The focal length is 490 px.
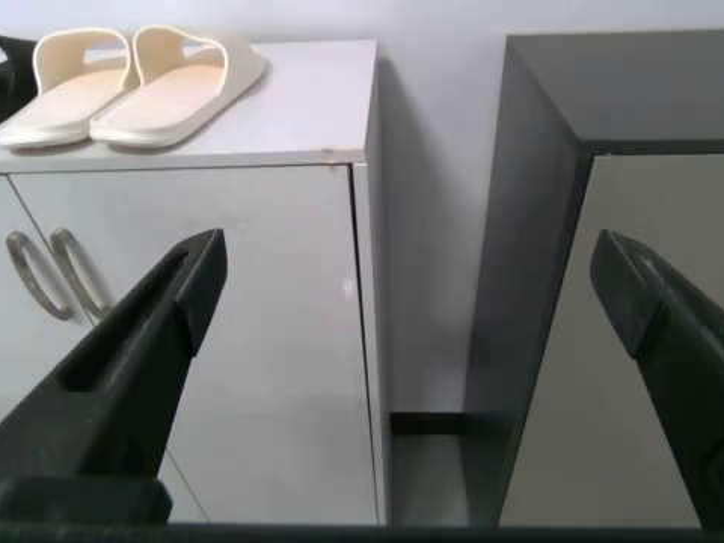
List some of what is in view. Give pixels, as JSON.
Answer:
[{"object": "cream slippers", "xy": [133, 83]}]

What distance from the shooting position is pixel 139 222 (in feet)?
1.39

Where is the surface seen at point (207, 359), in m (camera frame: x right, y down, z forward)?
(-0.164, 0.094, 0.530)

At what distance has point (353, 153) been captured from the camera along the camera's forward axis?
380 mm

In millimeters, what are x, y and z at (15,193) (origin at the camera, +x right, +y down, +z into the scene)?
(-282, -64, 410)

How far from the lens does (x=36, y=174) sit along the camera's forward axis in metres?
0.40

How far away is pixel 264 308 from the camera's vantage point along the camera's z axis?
0.48m

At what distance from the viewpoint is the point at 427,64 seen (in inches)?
25.35

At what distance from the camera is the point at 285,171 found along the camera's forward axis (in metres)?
0.39

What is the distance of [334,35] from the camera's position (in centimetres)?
62.8

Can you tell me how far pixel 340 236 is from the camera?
0.43 meters
